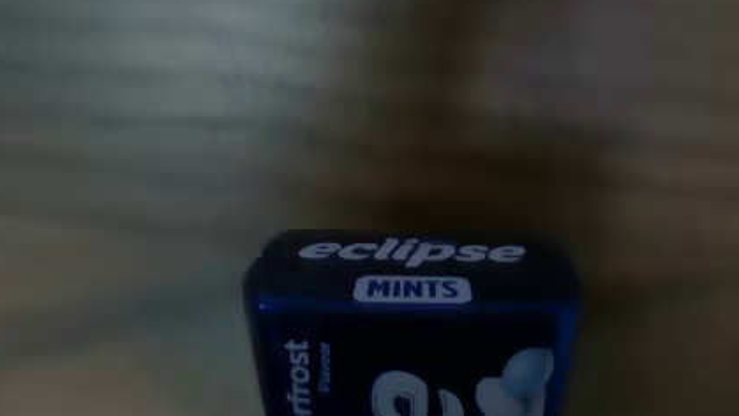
- the camera and point x=156, y=71 less than 200 millimeters apart?
- Yes.
- What's farther from the viewpoint: the glossy dark-blue rectangular mint tin seen at x=415, y=342 or point x=210, y=321? Use a full sentence.
- Ranking the glossy dark-blue rectangular mint tin seen at x=415, y=342 and point x=210, y=321 by depth, the farther comes out as point x=210, y=321.
- how far away is point x=14, y=89 from the camera in this shot
Use a full sentence.
- Point x=14, y=89 appears at a camera distance of 103 millimeters.
